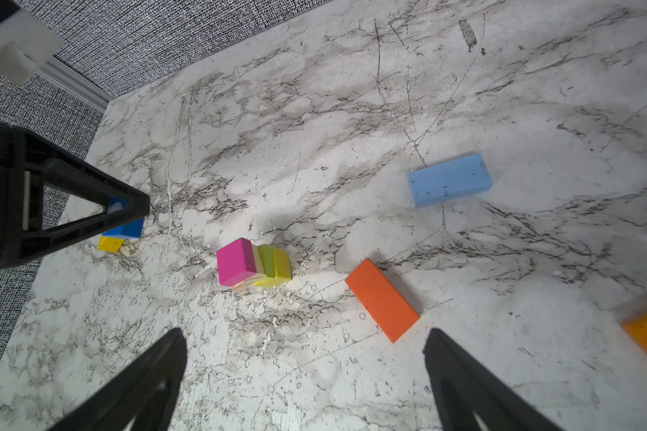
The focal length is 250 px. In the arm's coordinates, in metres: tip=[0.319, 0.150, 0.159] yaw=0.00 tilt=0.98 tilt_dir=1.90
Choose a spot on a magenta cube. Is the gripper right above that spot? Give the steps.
Magenta cube: at (239, 262)
Going straight down, the gripper lands at: (377, 333)
Gap right in the picture ≈ -0.094 m
Gap up in the picture ≈ 0.051 m
Picture right, in the arm's axes = (cos(yaw), sin(yaw)) = (cos(0.00), sin(0.00)) = (1.000, 0.000)
Picture up, in the arm's axes = (-sin(yaw), cos(yaw)) = (0.000, 1.000)
Move = gap right × picture right + gap up × picture up = -0.094 × (1.000, 0.000) + 0.051 × (0.000, 1.000) = (-0.094, 0.051) m
New position = tip + move = (0.319, 0.150) + (-0.094, 0.051) = (0.225, 0.201) m
Distance to move = √((-0.094)² + 0.051²) = 0.107 m
Lined up (within 0.02 m)? 0.107 ≥ 0.02, so no
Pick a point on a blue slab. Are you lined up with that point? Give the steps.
Blue slab: at (457, 178)
Going straight down, the gripper lands at: (377, 333)
Gap right in the picture ≈ 0.086 m
Gap up in the picture ≈ 0.112 m
Picture right, in the arm's axes = (cos(yaw), sin(yaw)) = (cos(0.00), sin(0.00)) = (1.000, 0.000)
Picture up, in the arm's axes = (-sin(yaw), cos(yaw)) = (0.000, 1.000)
Move = gap right × picture right + gap up × picture up = 0.086 × (1.000, 0.000) + 0.112 × (0.000, 1.000) = (0.086, 0.112) m
New position = tip + move = (0.319, 0.150) + (0.086, 0.112) = (0.405, 0.262) m
Distance to move = √(0.086² + 0.112²) = 0.141 m
Lined up (within 0.02 m)? 0.141 ≥ 0.02, so no
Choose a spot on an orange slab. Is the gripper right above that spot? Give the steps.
Orange slab: at (396, 316)
Going straight down, the gripper lands at: (377, 333)
Gap right in the picture ≈ 0.019 m
Gap up in the picture ≈ 0.012 m
Picture right, in the arm's axes = (cos(yaw), sin(yaw)) = (cos(0.00), sin(0.00)) = (1.000, 0.000)
Picture up, in the arm's axes = (-sin(yaw), cos(yaw)) = (0.000, 1.000)
Move = gap right × picture right + gap up × picture up = 0.019 × (1.000, 0.000) + 0.012 × (0.000, 1.000) = (0.019, 0.012) m
New position = tip + move = (0.319, 0.150) + (0.019, 0.012) = (0.338, 0.162) m
Distance to move = √(0.019² + 0.012²) = 0.022 m
Lined up (within 0.02 m)? 0.022 ≥ 0.02, so no
